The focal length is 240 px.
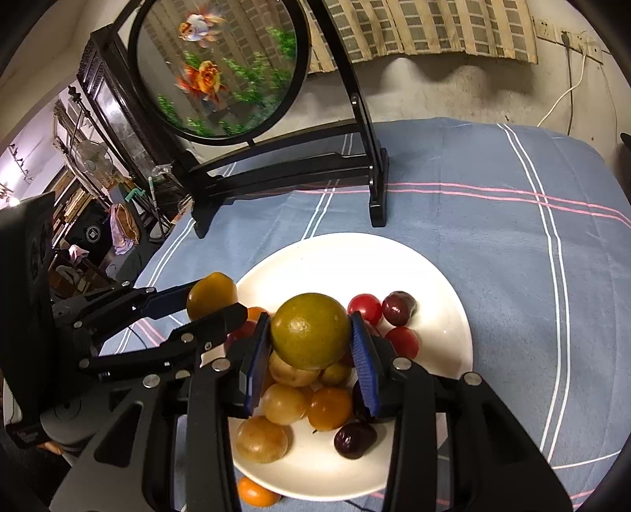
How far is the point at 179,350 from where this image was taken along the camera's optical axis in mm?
97

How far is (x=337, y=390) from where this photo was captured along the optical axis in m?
0.16

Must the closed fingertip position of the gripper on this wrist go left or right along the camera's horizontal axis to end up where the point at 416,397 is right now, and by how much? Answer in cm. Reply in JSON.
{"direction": "right", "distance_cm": 2.9}

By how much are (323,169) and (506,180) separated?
257 mm

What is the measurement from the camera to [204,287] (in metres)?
0.15

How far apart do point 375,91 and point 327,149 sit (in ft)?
1.80

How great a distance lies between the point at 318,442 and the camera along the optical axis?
0.16m

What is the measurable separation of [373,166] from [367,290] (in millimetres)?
153

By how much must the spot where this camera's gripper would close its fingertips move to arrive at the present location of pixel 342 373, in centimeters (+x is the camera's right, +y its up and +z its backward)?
(2.2, -5.6, -4.7)

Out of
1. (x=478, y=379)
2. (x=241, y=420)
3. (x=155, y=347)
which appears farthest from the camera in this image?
(x=241, y=420)

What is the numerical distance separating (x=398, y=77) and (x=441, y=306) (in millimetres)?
850

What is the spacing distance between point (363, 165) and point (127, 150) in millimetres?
1775

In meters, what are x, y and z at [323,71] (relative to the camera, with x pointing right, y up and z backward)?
(0.035, 0.576, -0.592)

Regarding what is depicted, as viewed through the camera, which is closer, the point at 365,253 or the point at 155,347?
the point at 155,347

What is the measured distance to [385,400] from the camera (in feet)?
0.20

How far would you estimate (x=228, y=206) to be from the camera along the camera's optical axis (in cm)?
45.7

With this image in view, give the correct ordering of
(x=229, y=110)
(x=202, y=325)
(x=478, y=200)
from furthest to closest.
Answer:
1. (x=229, y=110)
2. (x=478, y=200)
3. (x=202, y=325)

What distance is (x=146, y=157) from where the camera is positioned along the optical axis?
121.2cm

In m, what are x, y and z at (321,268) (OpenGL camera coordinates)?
(0.010, -0.012, -0.261)

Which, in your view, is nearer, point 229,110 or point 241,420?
point 241,420

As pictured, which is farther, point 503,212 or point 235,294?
point 503,212

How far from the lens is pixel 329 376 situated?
176 mm

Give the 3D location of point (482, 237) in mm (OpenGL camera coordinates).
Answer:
(178, 20, -208)

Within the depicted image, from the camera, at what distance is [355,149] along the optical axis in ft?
1.33

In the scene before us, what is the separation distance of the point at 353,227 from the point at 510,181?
0.735 ft

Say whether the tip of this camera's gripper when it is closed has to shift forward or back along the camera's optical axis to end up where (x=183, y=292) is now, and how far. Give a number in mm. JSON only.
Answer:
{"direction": "forward", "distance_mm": 24}

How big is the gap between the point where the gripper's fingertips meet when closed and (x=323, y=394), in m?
0.07
